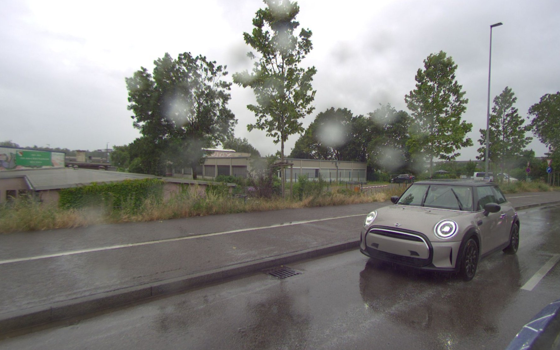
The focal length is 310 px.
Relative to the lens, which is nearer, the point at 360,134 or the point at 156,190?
the point at 156,190

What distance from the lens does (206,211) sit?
30.4 feet

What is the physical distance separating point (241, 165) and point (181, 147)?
710 inches

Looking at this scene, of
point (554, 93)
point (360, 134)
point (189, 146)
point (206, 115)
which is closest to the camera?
point (189, 146)

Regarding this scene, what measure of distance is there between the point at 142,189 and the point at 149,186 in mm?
412

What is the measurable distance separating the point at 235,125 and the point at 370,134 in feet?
127

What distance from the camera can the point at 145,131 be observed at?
33.5m

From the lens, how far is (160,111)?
32.4m

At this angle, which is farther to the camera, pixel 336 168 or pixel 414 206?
pixel 336 168

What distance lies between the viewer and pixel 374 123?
65.3m

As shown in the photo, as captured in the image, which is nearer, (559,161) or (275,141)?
(275,141)

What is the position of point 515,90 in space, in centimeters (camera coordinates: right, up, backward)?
(1964, 682, -2605)

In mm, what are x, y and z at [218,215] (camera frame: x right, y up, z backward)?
(-1709, -1102, -8799)

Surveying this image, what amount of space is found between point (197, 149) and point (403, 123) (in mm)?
44657

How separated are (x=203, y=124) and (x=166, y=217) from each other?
28758 millimetres

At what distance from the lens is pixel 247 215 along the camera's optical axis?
8990 millimetres

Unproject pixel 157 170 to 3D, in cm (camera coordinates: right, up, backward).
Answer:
(-2205, 76, -5668)

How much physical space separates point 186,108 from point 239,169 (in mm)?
13940

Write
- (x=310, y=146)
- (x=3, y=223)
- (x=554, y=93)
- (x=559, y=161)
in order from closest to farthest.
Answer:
(x=3, y=223), (x=559, y=161), (x=554, y=93), (x=310, y=146)

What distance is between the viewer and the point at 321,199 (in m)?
11.9

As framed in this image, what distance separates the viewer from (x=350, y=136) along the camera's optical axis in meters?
71.0

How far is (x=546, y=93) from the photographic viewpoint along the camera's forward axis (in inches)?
1849

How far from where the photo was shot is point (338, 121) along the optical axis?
71.0m
